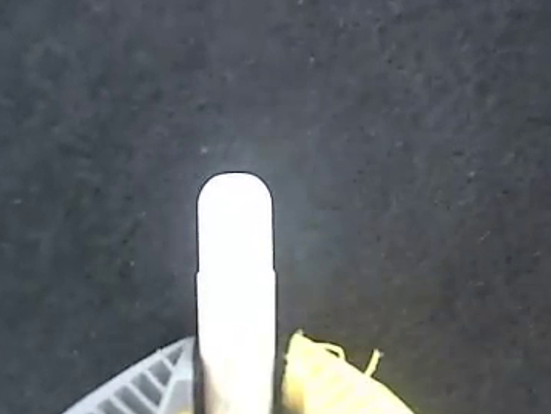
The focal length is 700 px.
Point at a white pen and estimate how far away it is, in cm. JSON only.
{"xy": [235, 305], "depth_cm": 13.3}
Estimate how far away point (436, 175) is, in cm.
13.9
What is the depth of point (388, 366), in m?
0.15
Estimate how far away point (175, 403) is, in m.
0.11
